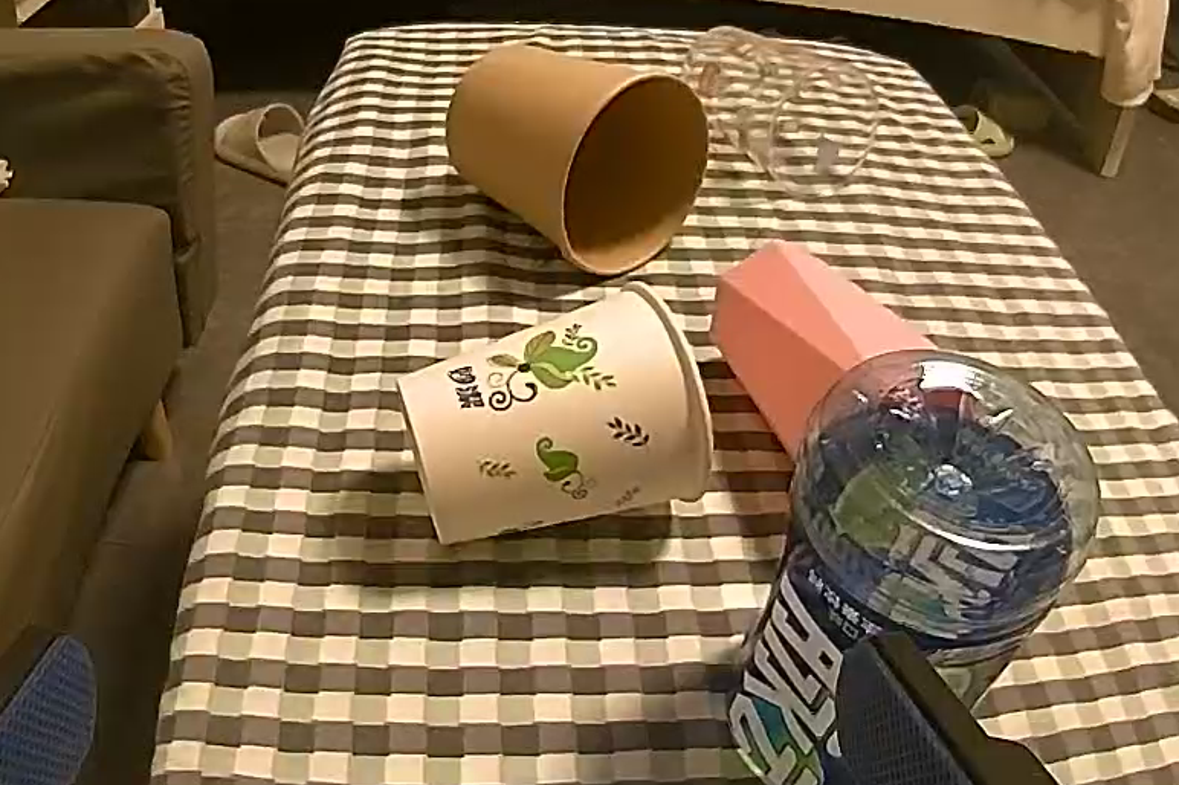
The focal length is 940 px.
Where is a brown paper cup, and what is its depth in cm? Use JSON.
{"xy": [604, 208], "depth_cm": 42.2}
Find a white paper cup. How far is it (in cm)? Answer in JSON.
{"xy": [578, 414], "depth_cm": 26.1}
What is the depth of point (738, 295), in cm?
32.6
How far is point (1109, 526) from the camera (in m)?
0.291
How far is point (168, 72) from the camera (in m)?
0.790
